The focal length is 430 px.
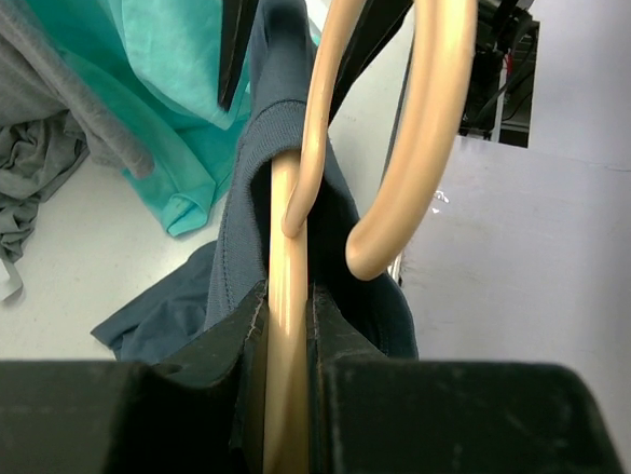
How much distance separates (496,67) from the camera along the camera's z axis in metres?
0.55

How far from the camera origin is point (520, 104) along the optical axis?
566 mm

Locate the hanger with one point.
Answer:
(286, 414)

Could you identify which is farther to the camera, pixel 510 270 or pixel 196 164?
pixel 196 164

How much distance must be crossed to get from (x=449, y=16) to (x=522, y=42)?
63.6 centimetres

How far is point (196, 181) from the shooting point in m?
0.56

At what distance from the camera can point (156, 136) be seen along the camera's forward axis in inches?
21.02

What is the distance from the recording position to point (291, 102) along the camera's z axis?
150 mm

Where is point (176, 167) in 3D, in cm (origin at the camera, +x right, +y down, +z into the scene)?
(-18.3, -9.0, 55.4)

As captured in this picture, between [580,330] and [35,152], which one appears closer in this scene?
[580,330]

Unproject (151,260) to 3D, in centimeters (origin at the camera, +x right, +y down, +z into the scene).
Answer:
(-20.9, 3.0, 53.4)

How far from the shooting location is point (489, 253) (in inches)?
19.57

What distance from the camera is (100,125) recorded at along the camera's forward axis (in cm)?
41.8

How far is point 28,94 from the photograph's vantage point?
521mm

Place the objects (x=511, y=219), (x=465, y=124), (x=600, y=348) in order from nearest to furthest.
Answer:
1. (x=600, y=348)
2. (x=511, y=219)
3. (x=465, y=124)

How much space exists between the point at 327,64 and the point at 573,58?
60.7cm

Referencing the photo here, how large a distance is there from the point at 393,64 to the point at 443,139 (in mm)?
589

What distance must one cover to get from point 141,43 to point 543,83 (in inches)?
19.92
